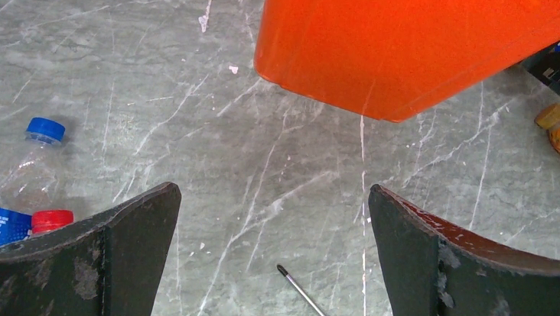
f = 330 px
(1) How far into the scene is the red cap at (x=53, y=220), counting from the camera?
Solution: Close to 30.0 centimeters.
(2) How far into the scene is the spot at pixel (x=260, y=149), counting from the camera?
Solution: Close to 40.7 centimeters.
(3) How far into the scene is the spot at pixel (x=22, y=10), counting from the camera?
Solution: Close to 38.6 centimeters.
